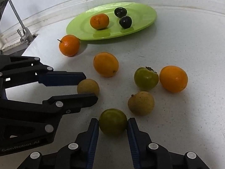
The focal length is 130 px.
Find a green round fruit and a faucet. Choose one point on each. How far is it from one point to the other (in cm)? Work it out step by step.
Green round fruit: at (112, 122), depth ≈ 11.1 cm
Faucet: at (27, 34), depth ≈ 35.0 cm
Gap in the image plane ≈ 36.1 cm
Depth gap = 35.0 - 11.1 = 23.9 cm
Total distance = √(gap in the image plane² + depth gap²) = √(36.1² + 23.9²) = 43.3 cm
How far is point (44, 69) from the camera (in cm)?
13.3
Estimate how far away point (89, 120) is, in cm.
14.4
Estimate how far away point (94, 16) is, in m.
0.244
